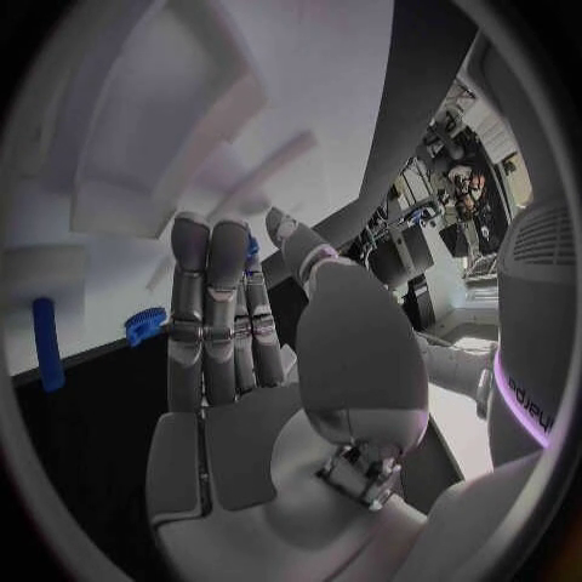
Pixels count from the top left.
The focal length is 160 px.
Okay, the point at 177,193 versus the point at 334,176: which one's closer to the camera?
Answer: The point at 177,193
How far into the scene is the point at 308,216, counting from the camera? Roughly is fine.
Answer: 0.19 metres
The point at 384,141 or the point at 306,144, which one's closer?
Answer: The point at 306,144
Tell me which of the point at 417,237 and the point at 340,203 sits nearer to the lens.
Answer: The point at 340,203
How far apart, point to point, are the point at 334,176 and the point at 384,141? Roughly is fine.
Answer: 0.06 metres
Distance from the point at 308,216 to the point at 417,237? Roughly is fine.
Answer: 1.31 metres
